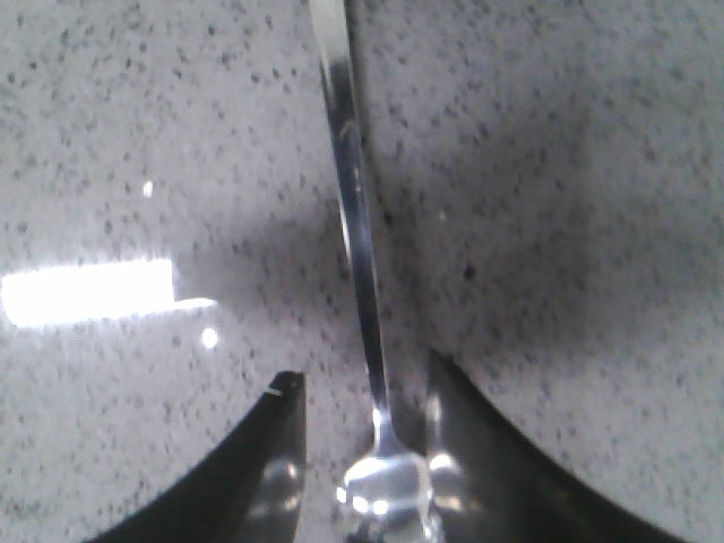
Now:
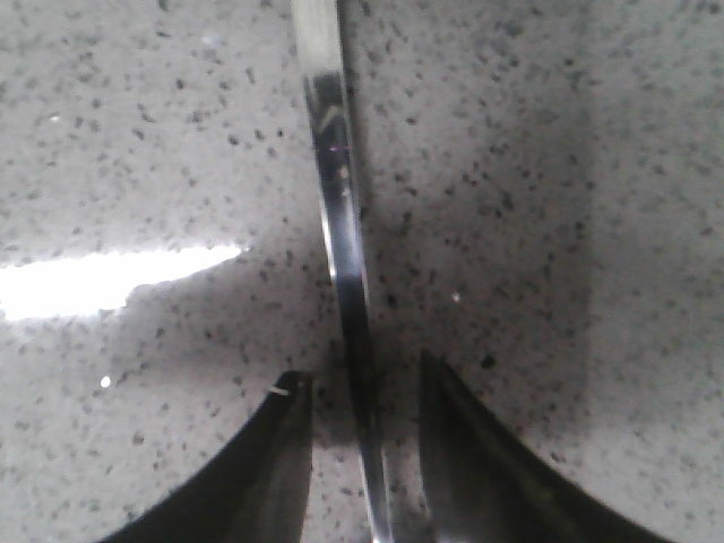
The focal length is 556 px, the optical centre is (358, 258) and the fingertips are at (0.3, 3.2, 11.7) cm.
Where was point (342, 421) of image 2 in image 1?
[348, 326]
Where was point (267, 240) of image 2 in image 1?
[283, 166]
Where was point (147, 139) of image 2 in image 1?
[184, 78]
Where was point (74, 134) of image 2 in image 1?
[124, 73]
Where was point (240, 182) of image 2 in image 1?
[261, 114]
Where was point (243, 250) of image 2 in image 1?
[264, 174]
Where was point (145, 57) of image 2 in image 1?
[182, 7]
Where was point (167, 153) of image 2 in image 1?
[201, 89]
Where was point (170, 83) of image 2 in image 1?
[203, 29]
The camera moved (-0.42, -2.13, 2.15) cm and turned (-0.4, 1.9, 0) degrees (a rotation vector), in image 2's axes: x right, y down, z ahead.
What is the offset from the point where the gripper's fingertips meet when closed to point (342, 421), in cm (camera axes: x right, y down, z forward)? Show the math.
Match in image 1: (348, 326)
Lens distortion: small
With the camera's turn undone = (348, 326) rotated by (0.4, -1.9, 0) degrees = (330, 322)
Shift in y = 322 - 421 = -99 px
Pixels from centre = 322 - 258 = 64 px
Depth = (focal length × move down - pixels from centre × move ahead) / shift = (556 × (-2.13) - 64 × 2.15) / (-99) = (-1184.28 - 137.6) / (-99) = -1321.88 / (-99) = 13.4 cm
Right of the camera = (x - centre x) × depth / focal length = (342 - 358) × 13.4 / 556 = -0.4 cm
Down from the camera = (y - centre y) × depth / focal length = (421 - 258) × 13.4 / 556 = 3.9 cm
Offset = (right, down, depth) - fingertips = (-0.4, 3.9, 13.4) - (0.3, 3.2, 11.7) = (-0.7, 0.7, 1.7) cm
If I closed now, would that point be between the fingertips? maybe
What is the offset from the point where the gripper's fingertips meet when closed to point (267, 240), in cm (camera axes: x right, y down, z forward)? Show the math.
Match in image 1: (283, 166)
Lens distortion: small
With the camera's turn undone = (283, 166) rotated by (0.4, -1.9, 0) degrees = (264, 162)
Shift in y = 162 - 240 = -78 px
Pixels from centre = 162 - 258 = -96 px
Depth = (focal length × move down - pixels from centre × move ahead) / shift = (556 × (-2.13) - (-96) × 2.15) / (-78) = (-1184.28 - (-206.4)) / (-78) = -977.88 / (-78) = 12.5 cm
Right of the camera = (x - centre x) × depth / focal length = (267 - 358) × 12.5 / 556 = -2.0 cm
Down from the camera = (y - centre y) × depth / focal length = (240 - 258) × 12.5 / 556 = -0.4 cm
Offset = (right, down, depth) - fingertips = (-2.0, -0.4, 12.5) - (0.3, 3.2, 11.7) = (-2.3, -3.6, 0.8) cm
If I closed now, would that point be between the fingertips? no
